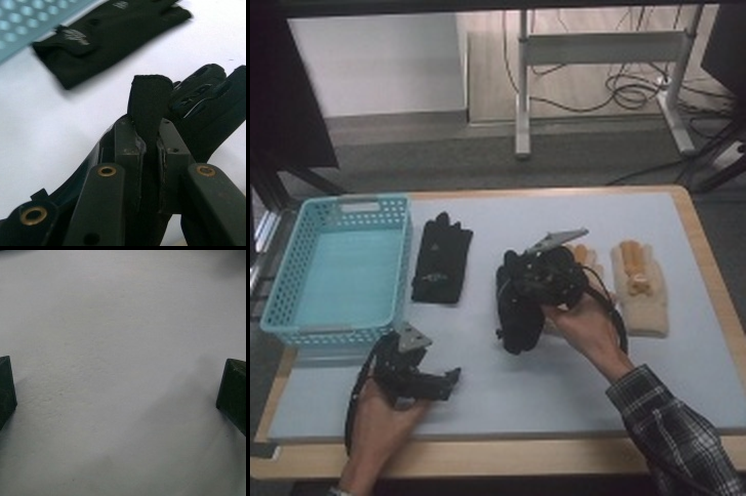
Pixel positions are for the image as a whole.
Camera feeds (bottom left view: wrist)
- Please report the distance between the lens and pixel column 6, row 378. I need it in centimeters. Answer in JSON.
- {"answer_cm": 7.9}
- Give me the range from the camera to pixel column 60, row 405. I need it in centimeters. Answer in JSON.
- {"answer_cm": 9.6}
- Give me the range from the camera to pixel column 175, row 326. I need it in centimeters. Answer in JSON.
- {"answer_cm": 12.1}
